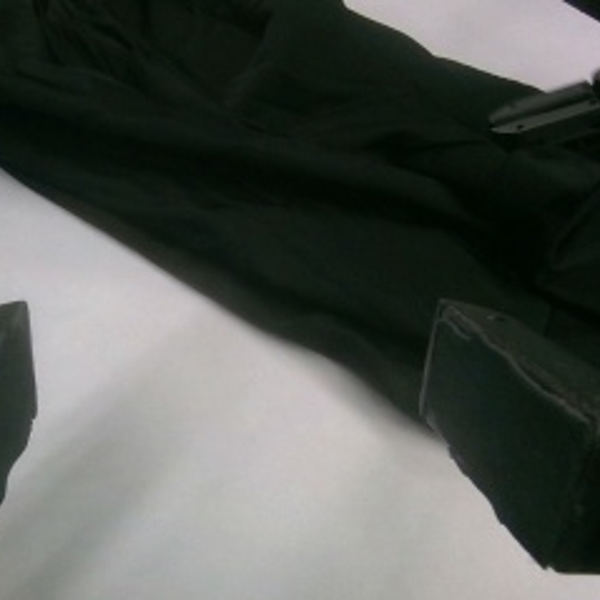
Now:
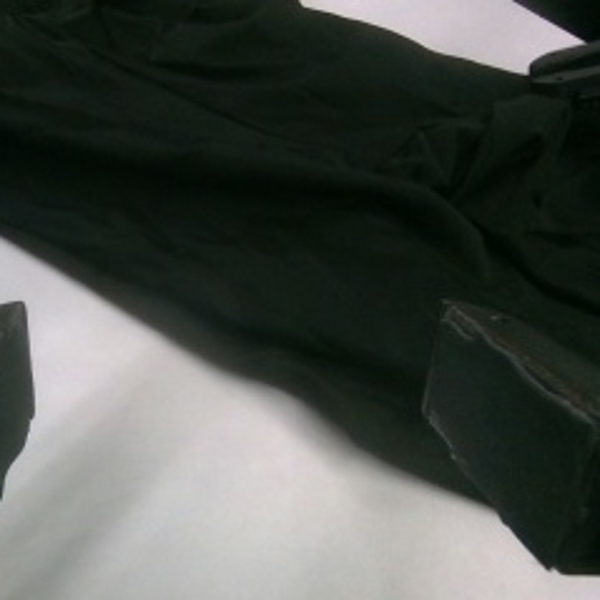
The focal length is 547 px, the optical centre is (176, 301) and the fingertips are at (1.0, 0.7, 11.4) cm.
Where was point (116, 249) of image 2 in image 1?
[166, 218]
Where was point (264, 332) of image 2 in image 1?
[309, 301]
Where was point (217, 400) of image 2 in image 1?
[259, 365]
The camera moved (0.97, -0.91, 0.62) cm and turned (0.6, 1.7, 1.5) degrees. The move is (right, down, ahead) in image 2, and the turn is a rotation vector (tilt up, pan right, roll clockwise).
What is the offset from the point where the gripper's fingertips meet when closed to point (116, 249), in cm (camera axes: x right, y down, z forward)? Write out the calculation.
In image 1: (166, 218)
Lens distortion: small
Without the rotation = (166, 218) rotated by (-0.6, -1.7, -1.5) degrees = (148, 224)
Parallax in x = 148 - 116 = 32 px
Pixels from centre = 148 - 176 = -28 px
Depth = (focal length · move right - pixels from centre · move ahead) / parallax = (547 · 0.97 - (-28) · 0.62) / 32 = (530.59 - (-17.36)) / 32 = 547.95 / 32 = 17.1 cm
Right of the camera = (x - centre x) · depth / focal length = (116 - 176) · 17.1 / 547 = -1.9 cm
Down from the camera = (y - centre y) · depth / focal length = (249 - 301) · 17.1 / 547 = -1.6 cm
From the fingertips = (right, down, depth) - fingertips = (-1.9, -1.6, 17.1) - (1.0, 0.7, 11.4) = (-2.9, -2.3, 5.7) cm
If I closed now, would that point be between the fingertips? no
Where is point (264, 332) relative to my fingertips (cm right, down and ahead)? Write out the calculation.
In image 1: (309, 301)
Lens distortion: small
Without the rotation = (309, 301) rotated by (-0.6, -1.7, -1.5) degrees = (292, 303)
Parallax in y = 303 - 332 = -29 px
Pixels from centre = 303 - 301 = 2 px
Depth = (focal length · move down - pixels from centre · move ahead) / parallax = (547 · (-0.91) - 2 · 0.62) / (-29) = (-497.77 - 1.24) / (-29) = -499.01 / (-29) = 17.2 cm
Right of the camera = (x - centre x) · depth / focal length = (264 - 176) · 17.2 / 547 = 2.8 cm
Down from the camera = (y - centre y) · depth / focal length = (332 - 301) · 17.2 / 547 = 1.0 cm
From the fingertips = (right, down, depth) - fingertips = (2.8, 1.0, 17.2) - (1.0, 0.7, 11.4) = (1.8, 0.3, 5.8) cm
If I closed now, would that point be between the fingertips? no
